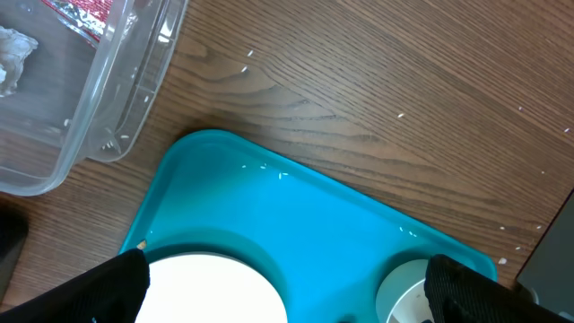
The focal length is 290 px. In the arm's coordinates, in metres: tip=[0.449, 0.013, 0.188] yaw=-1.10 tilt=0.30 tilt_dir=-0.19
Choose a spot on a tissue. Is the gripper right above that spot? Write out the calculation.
Tissue: pixel (19, 44)
Going straight down, the gripper lands at: (249, 155)
Offset right in the image ≈ -0.172 m
Offset up in the image ≈ 0.091 m
Image right, in the arm's axes = (cos(yaw), sin(yaw)) = (cos(-1.10), sin(-1.10)) = (0.454, -0.891)
Image up, in the arm's axes = (-sin(yaw), cos(yaw)) = (0.891, 0.454)
Move = offset right × image right + offset up × image up = -0.172 × (0.454, -0.891) + 0.091 × (0.891, 0.454) = (0.003, 0.195) m
Goal = tip + move = (0.449, 0.013) + (0.003, 0.195) = (0.452, 0.208) m
Length of the move = √(0.003² + 0.195²) = 0.195 m
Lined up (within 0.02 m)? 0.195 ≥ 0.02, so no
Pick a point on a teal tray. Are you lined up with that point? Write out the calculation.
Teal tray: pixel (239, 205)
Going straight down, the gripper lands at: (249, 155)
Offset right in the image ≈ -0.010 m
Offset up in the image ≈ -0.050 m
Image right, in the arm's axes = (cos(yaw), sin(yaw)) = (cos(-1.10), sin(-1.10)) = (0.454, -0.891)
Image up, in the arm's axes = (-sin(yaw), cos(yaw)) = (0.891, 0.454)
Move = offset right × image right + offset up × image up = -0.010 × (0.454, -0.891) + (-0.050) × (0.891, 0.454) = (-0.049, -0.014) m
Goal = tip + move = (0.449, 0.013) + (-0.049, -0.014) = (0.400, -0.001) m
Length of the move = √((-0.049)² + (-0.014)²) = 0.051 m
Lined up (within 0.02 m)? 0.051 ≥ 0.02, so no
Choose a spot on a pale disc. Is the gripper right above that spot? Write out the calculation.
Pale disc: pixel (208, 290)
Going straight down, the gripper lands at: (249, 155)
Offset right in the image ≈ -0.043 m
Offset up in the image ≈ -0.135 m
Image right, in the arm's axes = (cos(yaw), sin(yaw)) = (cos(-1.10), sin(-1.10)) = (0.454, -0.891)
Image up, in the arm's axes = (-sin(yaw), cos(yaw)) = (0.891, 0.454)
Move = offset right × image right + offset up × image up = -0.043 × (0.454, -0.891) + (-0.135) × (0.891, 0.454) = (-0.140, -0.023) m
Goal = tip + move = (0.449, 0.013) + (-0.140, -0.023) = (0.309, -0.010) m
Length of the move = √((-0.140)² + (-0.023)²) = 0.142 m
Lined up (within 0.02 m)? 0.142 ≥ 0.02, so no
